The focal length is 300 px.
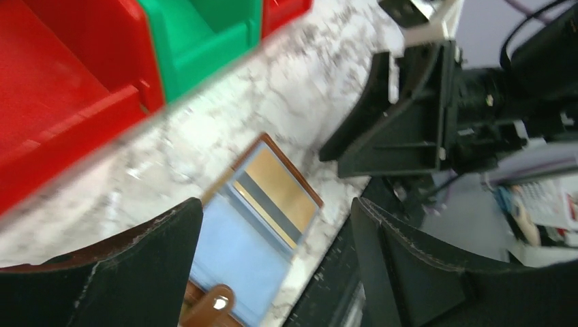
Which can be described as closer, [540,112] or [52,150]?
[52,150]

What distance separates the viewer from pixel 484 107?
24.6cm

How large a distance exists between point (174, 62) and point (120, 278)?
16.4 centimetres

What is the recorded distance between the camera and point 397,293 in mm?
87

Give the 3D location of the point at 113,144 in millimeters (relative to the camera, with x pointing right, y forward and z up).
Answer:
(-124, 203, 15)

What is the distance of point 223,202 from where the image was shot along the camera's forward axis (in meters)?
0.236

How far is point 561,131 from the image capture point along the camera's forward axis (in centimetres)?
27.0

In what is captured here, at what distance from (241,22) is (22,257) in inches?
8.89

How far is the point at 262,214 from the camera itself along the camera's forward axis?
258mm

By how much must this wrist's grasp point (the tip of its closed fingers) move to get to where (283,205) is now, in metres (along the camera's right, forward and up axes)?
(0.000, 0.128, -0.017)

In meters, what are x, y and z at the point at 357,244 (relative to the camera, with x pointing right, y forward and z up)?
(0.030, 0.134, -0.035)

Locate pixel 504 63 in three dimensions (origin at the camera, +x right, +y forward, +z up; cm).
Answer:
(17.8, 24.5, 8.7)

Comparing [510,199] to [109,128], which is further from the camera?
[510,199]

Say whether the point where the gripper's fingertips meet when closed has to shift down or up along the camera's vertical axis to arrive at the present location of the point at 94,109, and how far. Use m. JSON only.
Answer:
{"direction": "up", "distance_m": 0.050}

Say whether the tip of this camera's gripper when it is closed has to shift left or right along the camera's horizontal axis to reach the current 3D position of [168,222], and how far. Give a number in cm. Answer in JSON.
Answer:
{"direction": "left", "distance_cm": 3.8}

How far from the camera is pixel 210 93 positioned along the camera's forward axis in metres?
0.267

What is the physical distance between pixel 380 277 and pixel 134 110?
169 mm

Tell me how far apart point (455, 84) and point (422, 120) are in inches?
1.42

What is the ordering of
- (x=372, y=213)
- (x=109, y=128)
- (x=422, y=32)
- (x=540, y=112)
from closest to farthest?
1. (x=372, y=213)
2. (x=109, y=128)
3. (x=422, y=32)
4. (x=540, y=112)

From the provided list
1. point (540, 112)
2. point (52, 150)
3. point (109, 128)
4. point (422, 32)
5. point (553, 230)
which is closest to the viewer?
point (52, 150)

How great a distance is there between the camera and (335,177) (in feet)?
1.171

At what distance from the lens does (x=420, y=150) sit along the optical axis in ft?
0.792

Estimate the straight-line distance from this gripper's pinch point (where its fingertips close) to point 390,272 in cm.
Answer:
7.0

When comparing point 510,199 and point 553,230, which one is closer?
point 510,199

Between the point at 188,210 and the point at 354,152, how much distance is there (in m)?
0.148

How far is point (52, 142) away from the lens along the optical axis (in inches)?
5.76
